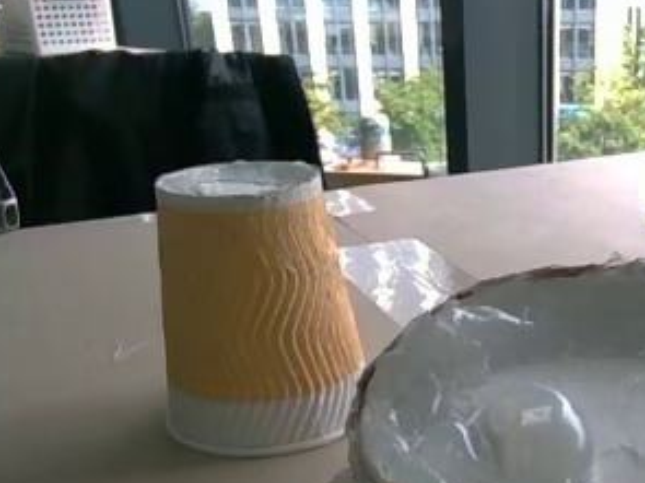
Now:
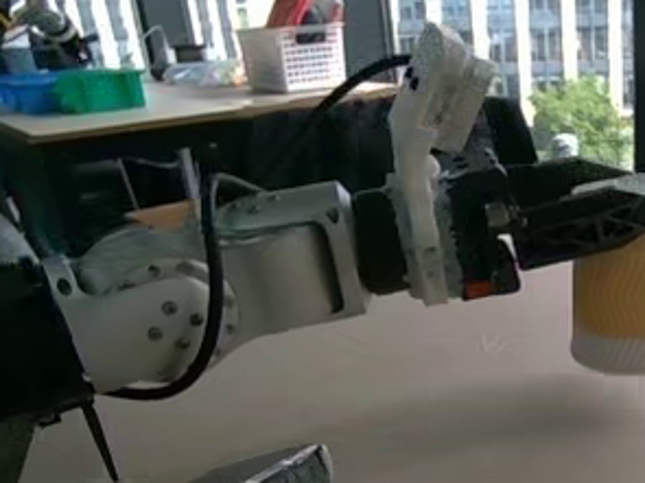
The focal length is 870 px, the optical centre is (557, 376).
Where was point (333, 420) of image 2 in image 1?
out of view
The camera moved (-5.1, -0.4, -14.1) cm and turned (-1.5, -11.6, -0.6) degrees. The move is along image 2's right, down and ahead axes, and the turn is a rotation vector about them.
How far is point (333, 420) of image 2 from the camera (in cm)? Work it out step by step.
In image 1: out of view, so can't triangulate
Estimated depth: about 45.3 cm
